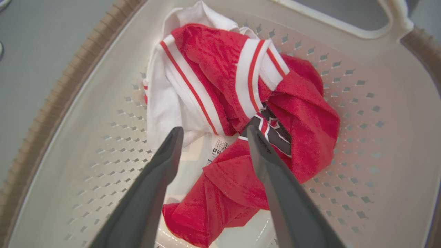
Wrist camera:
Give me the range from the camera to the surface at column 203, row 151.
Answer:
229 mm
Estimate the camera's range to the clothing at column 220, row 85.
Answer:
154 mm
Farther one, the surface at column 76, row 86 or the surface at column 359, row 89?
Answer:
the surface at column 359, row 89
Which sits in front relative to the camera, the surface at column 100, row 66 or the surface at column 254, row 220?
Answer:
the surface at column 100, row 66
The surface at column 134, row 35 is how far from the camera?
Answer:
131 mm
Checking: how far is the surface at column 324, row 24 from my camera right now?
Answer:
126 mm
